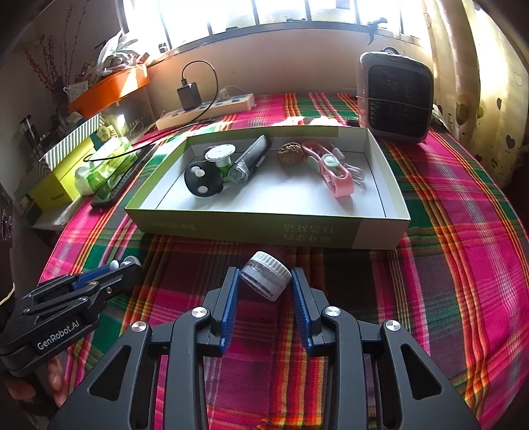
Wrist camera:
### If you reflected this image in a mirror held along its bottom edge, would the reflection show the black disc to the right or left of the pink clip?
left

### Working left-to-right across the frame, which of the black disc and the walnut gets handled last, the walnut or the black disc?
the walnut

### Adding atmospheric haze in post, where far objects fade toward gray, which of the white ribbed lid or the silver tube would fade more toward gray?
the silver tube

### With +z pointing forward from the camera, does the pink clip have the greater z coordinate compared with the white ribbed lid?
yes

